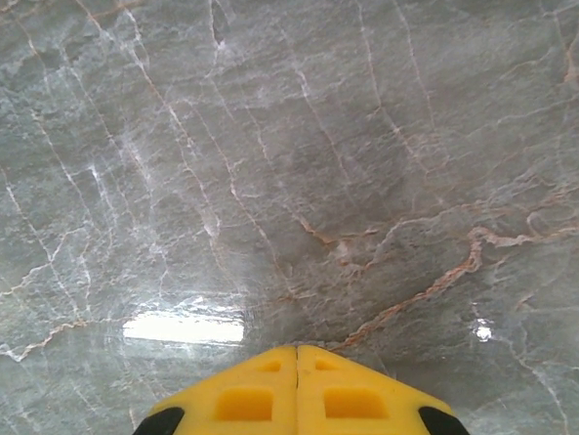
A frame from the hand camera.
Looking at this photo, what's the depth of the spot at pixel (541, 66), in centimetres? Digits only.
8.5
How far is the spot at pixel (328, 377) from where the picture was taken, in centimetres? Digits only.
7.4
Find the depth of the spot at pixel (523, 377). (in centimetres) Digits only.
9.7
